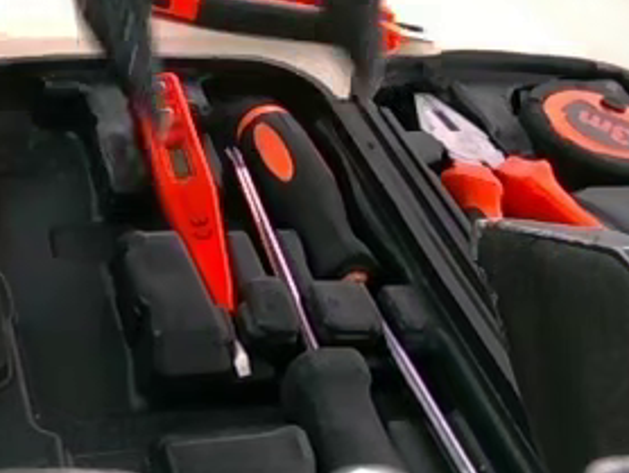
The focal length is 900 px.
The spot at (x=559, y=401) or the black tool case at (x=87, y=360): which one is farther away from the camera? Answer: Comparing the spot at (x=559, y=401) with the black tool case at (x=87, y=360), the object at greater depth is the black tool case at (x=87, y=360).
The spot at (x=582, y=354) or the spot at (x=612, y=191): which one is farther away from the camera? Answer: Comparing the spot at (x=582, y=354) with the spot at (x=612, y=191), the object at greater depth is the spot at (x=612, y=191).
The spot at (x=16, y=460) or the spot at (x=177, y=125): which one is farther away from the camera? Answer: Comparing the spot at (x=16, y=460) with the spot at (x=177, y=125), the object at greater depth is the spot at (x=177, y=125).
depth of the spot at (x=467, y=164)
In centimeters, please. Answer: Measured from the camera, the spot at (x=467, y=164) is 32.3cm away.
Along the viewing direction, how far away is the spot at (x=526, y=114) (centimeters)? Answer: The image puts the spot at (x=526, y=114) at a depth of 36.0cm.
